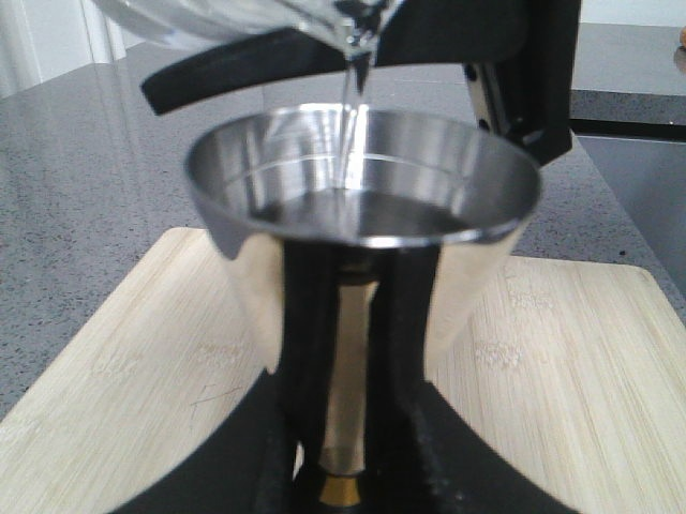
Question: Would you say the spot at pixel x=220, y=330 lies more than 48 cm from where the camera is? Yes or no?
Answer: No.

Question: From the camera, how far is the spot at pixel x=97, y=288? Reply in plain English.
Answer: 30.2 cm from the camera.

Question: Given 22 cm, is the spot at pixel x=565, y=127 nearer the camera than that? Yes or no?
Answer: Yes.

Question: Depth to the spot at pixel x=637, y=157, please. Reply in plain English.
Answer: Its depth is about 70.7 cm.

Question: farther from camera: the spot at pixel x=50, y=454 or the spot at pixel x=360, y=18? Reply in plain English.
Answer: Farther: the spot at pixel x=50, y=454

Question: Can you tell if the spot at pixel x=219, y=84 is more than 6 cm away from the camera? Yes or no?
Answer: Yes.

